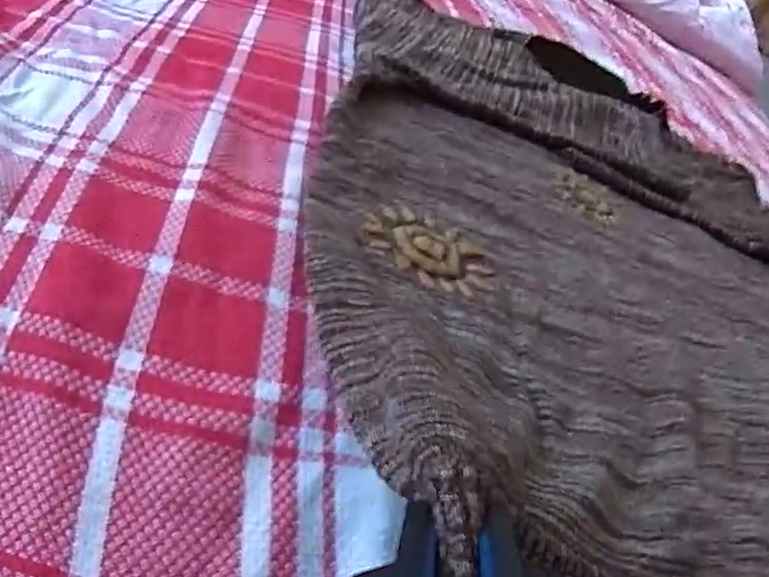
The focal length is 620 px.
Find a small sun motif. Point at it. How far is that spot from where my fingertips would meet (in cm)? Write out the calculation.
Where the fingertips would meet: at (456, 526), depth: about 13.1 cm
Small sun motif: at (427, 248), depth: about 24.2 cm
Forward = object depth - fingertip depth = 24.2 - 13.1 = 11.1 cm
Right of the fingertips: about -1.2 cm
Down from the fingertips: about -8.1 cm
Distance = sqrt(forward^2 + right^2 + down^2) = sqrt(11.1^2 + (-1.2)^2 + (-8.1)^2) = 13.8 cm
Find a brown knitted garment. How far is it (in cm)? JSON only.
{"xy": [568, 317], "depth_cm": 25.9}
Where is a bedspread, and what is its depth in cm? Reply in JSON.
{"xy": [6, 435], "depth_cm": 12.4}
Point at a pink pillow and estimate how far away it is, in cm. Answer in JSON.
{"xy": [691, 10], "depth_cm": 127.9}
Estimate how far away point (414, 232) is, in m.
0.25
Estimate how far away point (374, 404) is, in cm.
15.4
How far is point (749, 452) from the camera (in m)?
0.26
